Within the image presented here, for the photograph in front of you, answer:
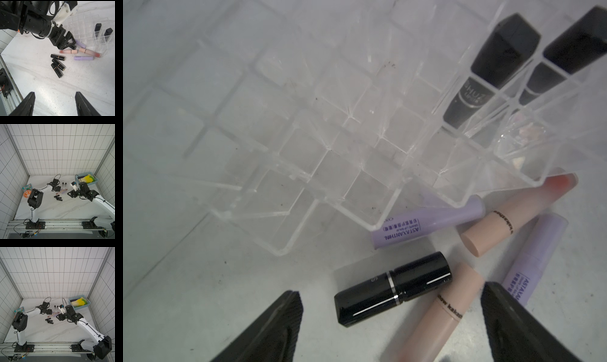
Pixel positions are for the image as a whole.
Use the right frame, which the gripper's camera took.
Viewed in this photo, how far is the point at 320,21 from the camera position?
6.24 inches

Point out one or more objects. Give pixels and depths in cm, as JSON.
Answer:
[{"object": "matte black square-capped lipstick", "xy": [484, 75], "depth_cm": 9.9}, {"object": "organizer", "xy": [255, 188], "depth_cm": 14.7}, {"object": "pale lilac plastic tube", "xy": [425, 225], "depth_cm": 13.4}, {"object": "bench", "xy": [174, 298], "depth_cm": 14.1}, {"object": "peach-pink slim tube", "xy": [447, 310], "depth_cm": 12.5}]

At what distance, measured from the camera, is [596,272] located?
0.142 meters

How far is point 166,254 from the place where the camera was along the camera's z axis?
0.472 ft

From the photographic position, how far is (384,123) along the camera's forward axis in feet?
0.492

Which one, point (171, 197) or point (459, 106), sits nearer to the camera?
point (459, 106)

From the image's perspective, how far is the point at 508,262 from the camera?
14.2cm

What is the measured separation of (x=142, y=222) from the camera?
146mm

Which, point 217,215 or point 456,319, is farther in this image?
point 217,215

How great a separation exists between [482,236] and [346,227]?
0.092m

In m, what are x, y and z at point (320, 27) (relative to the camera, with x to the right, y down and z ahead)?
(-0.033, -0.109, 0.158)

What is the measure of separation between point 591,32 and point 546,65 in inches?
0.70

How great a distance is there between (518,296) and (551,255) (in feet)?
0.128

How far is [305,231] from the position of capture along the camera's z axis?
0.144 m

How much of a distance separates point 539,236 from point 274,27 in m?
0.242

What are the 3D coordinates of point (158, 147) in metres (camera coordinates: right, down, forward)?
(-0.140, -0.021, 0.150)

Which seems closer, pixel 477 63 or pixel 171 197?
pixel 477 63

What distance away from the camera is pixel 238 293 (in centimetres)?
14.1
